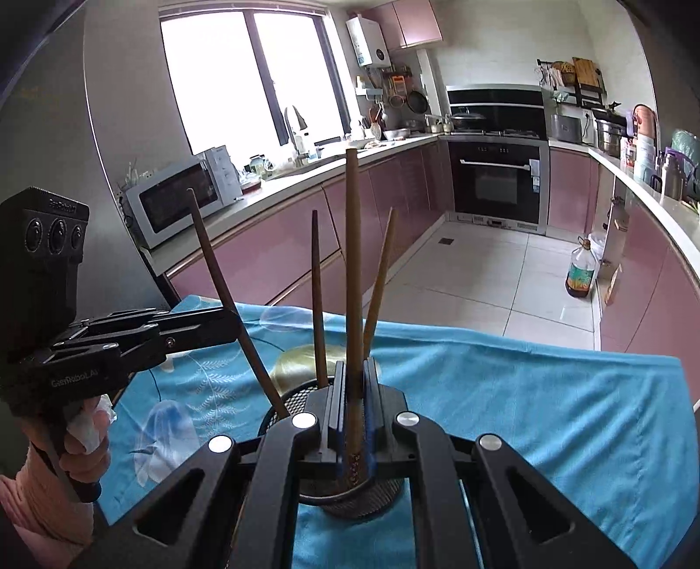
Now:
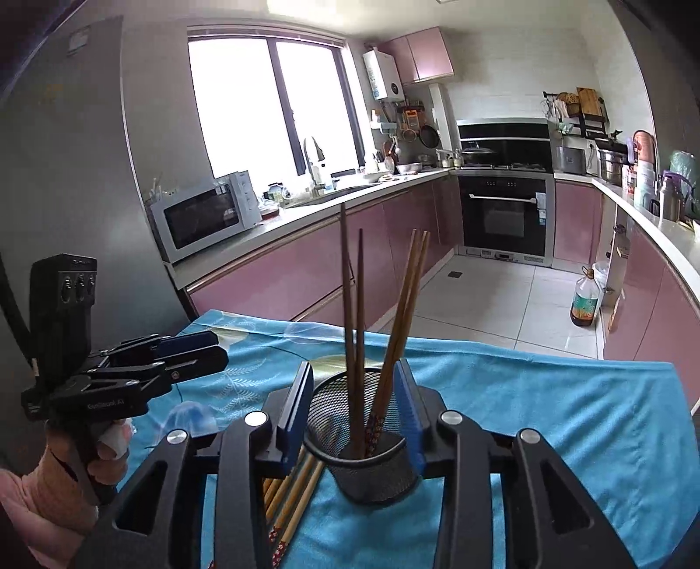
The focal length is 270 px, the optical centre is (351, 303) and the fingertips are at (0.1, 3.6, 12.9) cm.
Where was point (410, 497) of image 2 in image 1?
[392, 511]
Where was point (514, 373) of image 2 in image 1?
[510, 366]
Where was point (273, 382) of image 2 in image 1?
[247, 377]
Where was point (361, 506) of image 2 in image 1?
[340, 520]
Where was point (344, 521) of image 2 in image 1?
[321, 535]
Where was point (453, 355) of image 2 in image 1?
[441, 344]
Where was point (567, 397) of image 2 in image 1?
[569, 396]
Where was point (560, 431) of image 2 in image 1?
[560, 436]
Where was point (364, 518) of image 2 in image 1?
[342, 532]
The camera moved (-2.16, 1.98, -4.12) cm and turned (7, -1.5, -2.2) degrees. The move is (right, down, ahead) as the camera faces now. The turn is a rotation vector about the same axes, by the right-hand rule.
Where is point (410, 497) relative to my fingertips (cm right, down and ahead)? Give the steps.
Same point in image 1: (392, 511)
Lens distortion: too large to triangulate
Depth ≈ 18.9 cm
Right of the camera ≈ 5.2 cm
Down from the camera ≈ 17.3 cm
Offset = (right, down, depth) - fingertips = (5.2, 17.3, 18.9) - (0.1, 3.6, 12.9) = (5.1, 13.7, 6.0) cm
Between the fingers? no
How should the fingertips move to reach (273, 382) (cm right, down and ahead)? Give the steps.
Same point in image 1: (247, 377)
Lens distortion: small
Corrected for the turn = (247, 377) rotated by (-7, 1.5, 2.2) degrees = (247, 409)
Disparity in y = 409 - 382 = 27 px
Pixels from centre = 409 - 303 = 106 px
Depth = (focal length * move down - pixels from centre * move ahead) / disparity = (270 * 1.98 - 106 * (-4.12)) / 27 = (534.6 - (-436.72)) / 27 = 971.32 / 27 = 36.0 cm
Right of the camera ≈ -11.1 cm
Down from the camera ≈ 11.2 cm
Offset = (right, down, depth) - fingertips = (-11.1, 11.2, 36.0) - (0.1, 3.6, 12.9) = (-11.2, 7.6, 23.1) cm
Between the fingers? no
